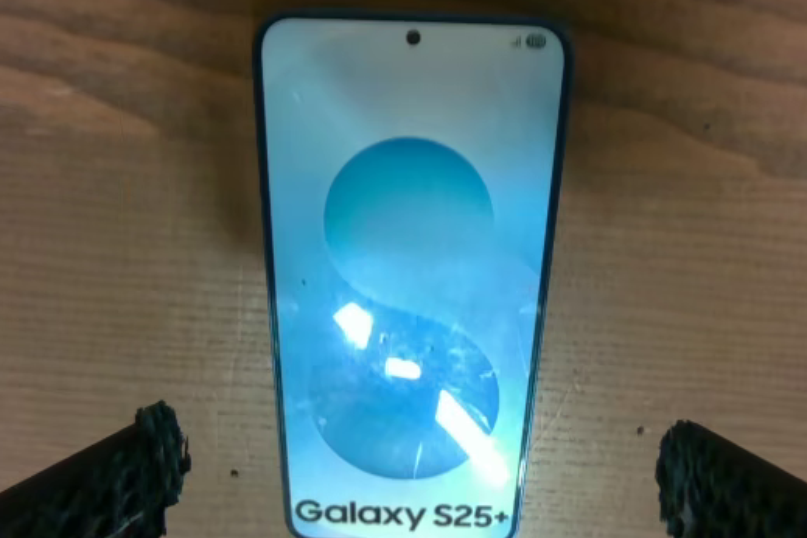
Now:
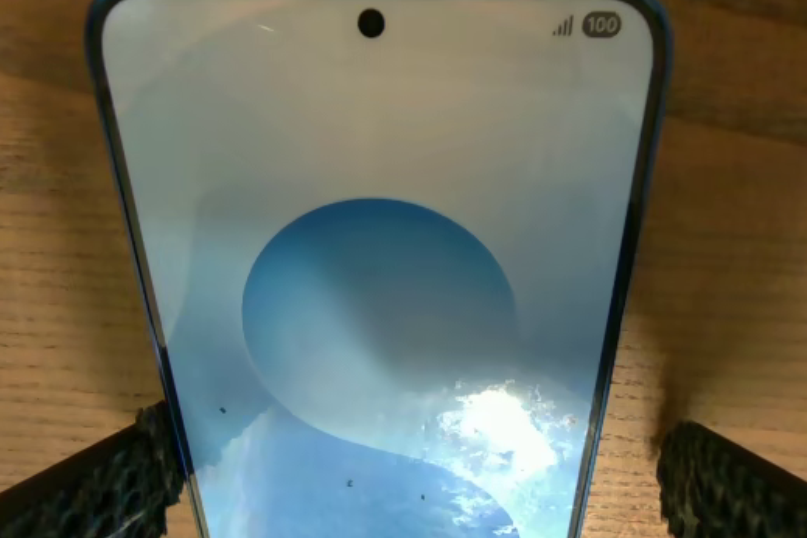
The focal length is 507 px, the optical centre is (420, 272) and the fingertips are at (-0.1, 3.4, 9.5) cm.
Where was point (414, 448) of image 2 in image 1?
[428, 310]
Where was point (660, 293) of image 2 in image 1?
[581, 208]
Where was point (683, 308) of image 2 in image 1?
[596, 218]
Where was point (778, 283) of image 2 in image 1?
[653, 203]
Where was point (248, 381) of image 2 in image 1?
[322, 260]
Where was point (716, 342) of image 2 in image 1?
[618, 242]
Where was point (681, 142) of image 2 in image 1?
[586, 113]
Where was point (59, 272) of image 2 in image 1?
[201, 193]
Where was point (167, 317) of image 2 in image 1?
[276, 215]
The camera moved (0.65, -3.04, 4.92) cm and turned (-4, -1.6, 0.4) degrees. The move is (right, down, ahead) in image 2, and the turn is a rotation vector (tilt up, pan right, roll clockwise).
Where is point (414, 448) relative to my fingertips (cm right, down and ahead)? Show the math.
In image 1: (428, 310)
Lens distortion: small
With the camera's turn undone = (428, 310) rotated by (4, 1.6, -0.4) degrees = (442, 274)
Shift in y = 274 - 448 = -174 px
Pixels from centre = 274 - 272 = 2 px
Depth = (focal length * move down - pixels from centre * move ahead) / shift = (507 * (-3.04) - 2 * 4.92) / (-174) = (-1541.28 - 9.84) / (-174) = -1551.12 / (-174) = 8.9 cm
Right of the camera = (x - centre x) * depth / focal length = (414 - 420) * 8.9 / 507 = -0.1 cm
Down from the camera = (y - centre y) * depth / focal length = (448 - 272) * 8.9 / 507 = 3.1 cm
Offset = (right, down, depth) - fingertips = (-0.1, 3.1, 8.9) - (-0.1, 3.4, 9.5) = (0.0, -0.3, -0.6) cm
Between the fingers? yes
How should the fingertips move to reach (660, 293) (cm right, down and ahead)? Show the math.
In image 1: (581, 208)
Lens distortion: small
With the camera's turn undone = (581, 208) rotated by (4, 1.6, -0.4) degrees = (598, 170)
Shift in y = 170 - 293 = -123 px
Pixels from centre = 170 - 272 = -102 px
Depth = (focal length * move down - pixels from centre * move ahead) / shift = (507 * (-3.04) - (-102) * 4.92) / (-123) = (-1541.28 - (-501.84)) / (-123) = -1039.44 / (-123) = 8.5 cm
Right of the camera = (x - centre x) * depth / focal length = (660 - 420) * 8.5 / 507 = 4.0 cm
Down from the camera = (y - centre y) * depth / focal length = (293 - 272) * 8.5 / 507 = 0.4 cm
Offset = (right, down, depth) - fingertips = (4.0, 0.4, 8.5) - (-0.1, 3.4, 9.5) = (4.1, -3.0, -1.0) cm
Between the fingers? no
